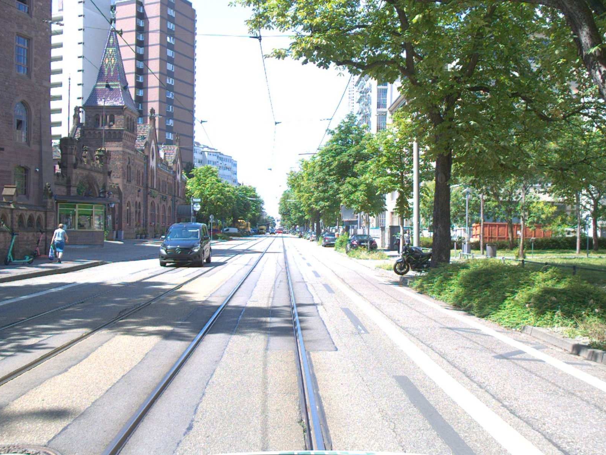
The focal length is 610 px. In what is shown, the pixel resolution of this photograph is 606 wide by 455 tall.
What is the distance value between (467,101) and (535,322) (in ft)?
40.6

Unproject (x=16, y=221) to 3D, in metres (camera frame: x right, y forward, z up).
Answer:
(-11.57, 24.54, 0.22)

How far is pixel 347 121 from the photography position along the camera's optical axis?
48.7 m

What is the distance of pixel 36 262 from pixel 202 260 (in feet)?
22.4

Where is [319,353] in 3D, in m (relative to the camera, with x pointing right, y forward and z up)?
(0.21, 7.83, -1.54)

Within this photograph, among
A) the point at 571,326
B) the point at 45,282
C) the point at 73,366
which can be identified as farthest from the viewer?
the point at 45,282

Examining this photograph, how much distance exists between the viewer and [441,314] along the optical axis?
12242mm

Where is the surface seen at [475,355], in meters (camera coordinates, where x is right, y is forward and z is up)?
(2.22, 7.91, -1.57)

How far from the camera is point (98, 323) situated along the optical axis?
10043 mm

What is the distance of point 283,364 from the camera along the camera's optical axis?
7246mm

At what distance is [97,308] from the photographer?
470 inches

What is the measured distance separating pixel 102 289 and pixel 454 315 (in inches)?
351

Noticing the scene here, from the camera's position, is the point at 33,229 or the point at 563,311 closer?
the point at 563,311

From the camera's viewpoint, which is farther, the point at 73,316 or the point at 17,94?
the point at 17,94

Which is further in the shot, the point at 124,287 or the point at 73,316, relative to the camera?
the point at 124,287

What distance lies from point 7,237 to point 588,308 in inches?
832

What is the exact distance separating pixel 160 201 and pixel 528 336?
6744 cm

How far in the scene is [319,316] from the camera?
11135 millimetres

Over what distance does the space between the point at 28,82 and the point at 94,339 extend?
33153mm

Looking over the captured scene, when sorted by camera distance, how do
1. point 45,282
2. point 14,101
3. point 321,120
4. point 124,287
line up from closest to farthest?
1. point 124,287
2. point 45,282
3. point 321,120
4. point 14,101

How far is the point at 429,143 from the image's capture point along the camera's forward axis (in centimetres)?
2239

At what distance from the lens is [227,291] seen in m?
15.6

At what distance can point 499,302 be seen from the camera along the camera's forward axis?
12312 millimetres
